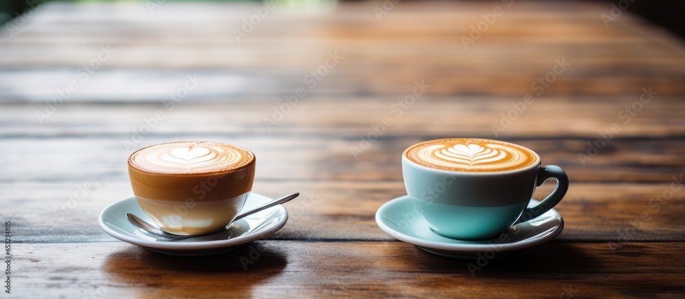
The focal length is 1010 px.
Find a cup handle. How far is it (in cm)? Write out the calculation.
Position in the image: (551, 196)
Opposite edges: (524, 222), (562, 169)
Apparent span = sqrt((562 - 524)^2 + (222 - 169)^2) = 65 px
True span: about 4.9 cm
Distance = focal length * true span / apparent span = 1010 * 4.9 / 65 = 76.1 cm
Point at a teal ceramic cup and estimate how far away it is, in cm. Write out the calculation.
Position in the image: (479, 197)
Opposite edges: (410, 196), (565, 193)
Apparent span = sqrt((565 - 410)^2 + (196 - 193)^2) = 155 px
True span: about 11.4 cm
Distance = focal length * true span / apparent span = 1010 * 11.4 / 155 = 74.3 cm
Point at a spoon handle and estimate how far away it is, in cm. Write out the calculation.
Position in the image: (268, 205)
Opposite edges: (233, 220), (299, 193)
Apparent span = sqrt((299 - 233)^2 + (220 - 193)^2) = 71 px
True span: about 5.5 cm
Distance = focal length * true span / apparent span = 1010 * 5.5 / 71 = 78.2 cm
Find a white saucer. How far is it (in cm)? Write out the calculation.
Position in the image: (194, 243)
Opposite edges: (103, 230), (285, 223)
Apparent span = sqrt((285 - 103)^2 + (230 - 223)^2) = 182 px
True span: about 13.7 cm
Distance = focal length * true span / apparent span = 1010 * 13.7 / 182 = 76.0 cm
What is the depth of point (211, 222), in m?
0.749
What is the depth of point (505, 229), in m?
0.765
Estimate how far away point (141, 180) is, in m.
0.738
